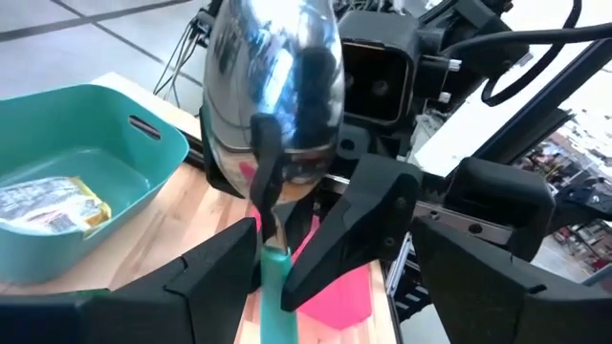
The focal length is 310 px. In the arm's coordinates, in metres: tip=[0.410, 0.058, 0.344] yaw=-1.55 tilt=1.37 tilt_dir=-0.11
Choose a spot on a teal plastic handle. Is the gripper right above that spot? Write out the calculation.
Teal plastic handle: pixel (279, 320)
Where the gripper would land: (316, 252)
Gap right in the picture ~ -0.001 m
Gap up in the picture ~ -0.016 m
Picture right, in the arm's axes = (cos(yaw), sin(yaw)) = (cos(-1.55), sin(-1.55)) = (0.021, -1.000)
Picture up, in the arm's axes = (-sin(yaw), cos(yaw)) = (1.000, 0.021)
Move = gap right * picture right + gap up * picture up = -0.001 * (0.021, -1.000) + (-0.016) * (1.000, 0.021) = (-0.016, 0.001) m
Goal = tip + move = (0.410, 0.058) + (-0.016, 0.001) = (0.394, 0.059) m
Distance to move = sqrt((-0.016)**2 + 0.001**2) = 0.016 m
Lined up (within 0.02 m)? 0.016 < 0.02, so yes
